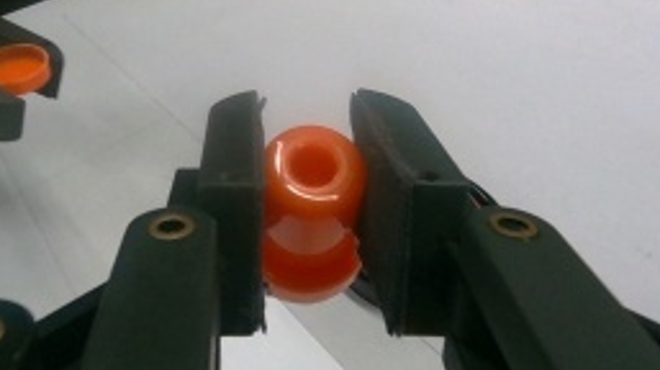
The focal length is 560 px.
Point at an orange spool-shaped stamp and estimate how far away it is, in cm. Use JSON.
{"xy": [314, 160], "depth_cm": 9.5}
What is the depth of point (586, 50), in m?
0.318
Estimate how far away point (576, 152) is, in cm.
25.5
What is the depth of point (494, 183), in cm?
24.8
